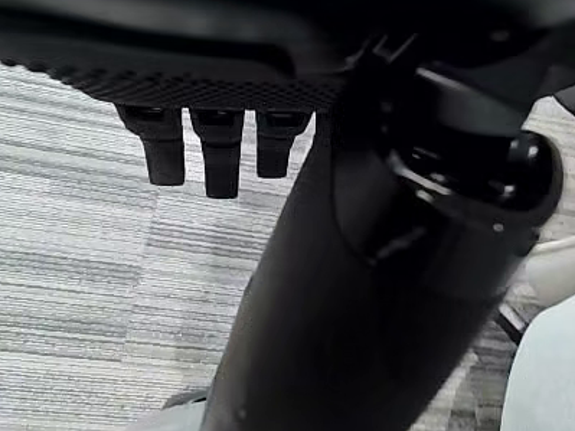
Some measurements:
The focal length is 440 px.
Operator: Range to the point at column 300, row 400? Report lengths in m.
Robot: 0.076 m
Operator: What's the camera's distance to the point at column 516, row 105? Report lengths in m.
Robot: 0.063 m
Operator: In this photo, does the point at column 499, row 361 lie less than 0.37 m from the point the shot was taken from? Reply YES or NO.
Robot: NO
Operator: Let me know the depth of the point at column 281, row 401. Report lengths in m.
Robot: 0.079 m
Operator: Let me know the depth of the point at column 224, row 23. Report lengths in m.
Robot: 0.054 m
